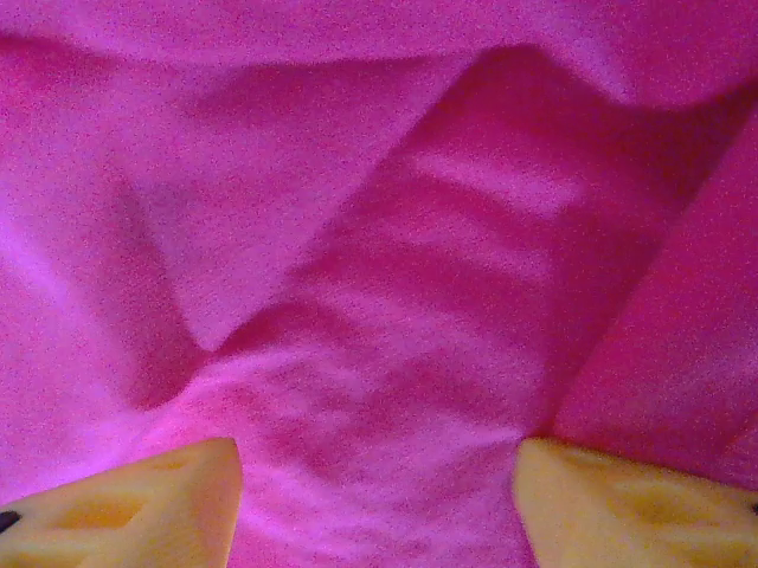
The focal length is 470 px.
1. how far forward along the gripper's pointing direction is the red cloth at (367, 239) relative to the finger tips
0.9 centimeters
